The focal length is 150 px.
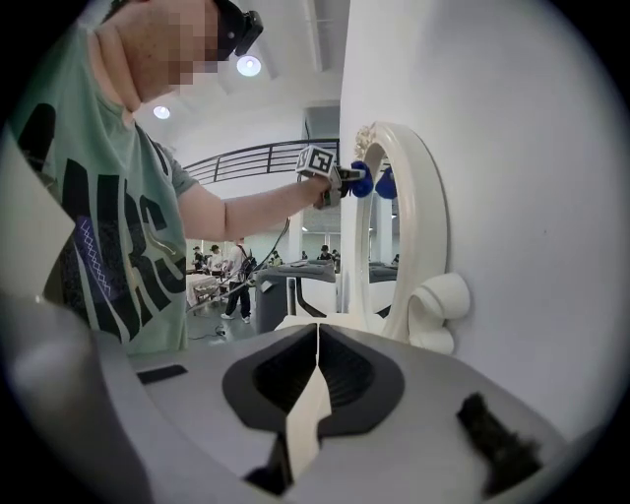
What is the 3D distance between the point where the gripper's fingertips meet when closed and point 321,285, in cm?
109.4

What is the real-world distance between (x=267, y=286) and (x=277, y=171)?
2433 mm

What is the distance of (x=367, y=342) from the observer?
0.075m

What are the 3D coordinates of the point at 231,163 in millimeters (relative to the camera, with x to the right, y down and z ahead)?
(-1906, -2001, 2809)

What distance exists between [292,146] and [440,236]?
11.158ft

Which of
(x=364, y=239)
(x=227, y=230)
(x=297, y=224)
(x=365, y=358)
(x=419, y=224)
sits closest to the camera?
(x=365, y=358)

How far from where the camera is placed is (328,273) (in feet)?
3.983

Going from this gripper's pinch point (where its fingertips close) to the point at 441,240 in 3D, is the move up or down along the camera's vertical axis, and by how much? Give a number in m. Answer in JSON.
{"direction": "up", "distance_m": 0.065}

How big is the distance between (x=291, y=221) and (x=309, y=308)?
1.839 m

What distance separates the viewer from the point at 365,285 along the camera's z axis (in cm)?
60.8

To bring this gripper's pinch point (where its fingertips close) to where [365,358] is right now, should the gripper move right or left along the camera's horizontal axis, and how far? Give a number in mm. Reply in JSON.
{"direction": "right", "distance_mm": 30}

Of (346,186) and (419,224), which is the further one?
(346,186)

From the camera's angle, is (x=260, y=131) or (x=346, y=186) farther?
(x=260, y=131)

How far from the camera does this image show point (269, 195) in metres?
0.365

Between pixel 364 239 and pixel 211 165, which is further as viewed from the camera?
pixel 211 165

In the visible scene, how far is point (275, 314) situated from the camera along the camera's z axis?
3.645 feet

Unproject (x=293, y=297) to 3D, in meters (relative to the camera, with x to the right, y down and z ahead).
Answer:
(-0.171, 0.345, 1.098)

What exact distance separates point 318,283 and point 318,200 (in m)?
0.869

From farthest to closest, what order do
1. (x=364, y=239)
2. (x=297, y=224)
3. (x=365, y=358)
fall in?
1. (x=297, y=224)
2. (x=364, y=239)
3. (x=365, y=358)

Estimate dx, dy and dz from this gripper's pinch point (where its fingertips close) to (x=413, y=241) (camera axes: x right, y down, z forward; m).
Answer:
(0.109, -0.064, 0.033)

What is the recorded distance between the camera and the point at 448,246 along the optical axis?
0.412 ft

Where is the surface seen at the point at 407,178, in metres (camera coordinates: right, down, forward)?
(0.103, -0.084, 0.145)

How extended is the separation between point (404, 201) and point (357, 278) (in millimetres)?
513

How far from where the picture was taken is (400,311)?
0.157 meters

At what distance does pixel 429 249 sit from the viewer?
0.432ft

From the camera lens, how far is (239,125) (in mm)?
2747

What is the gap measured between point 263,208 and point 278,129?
3.548 m
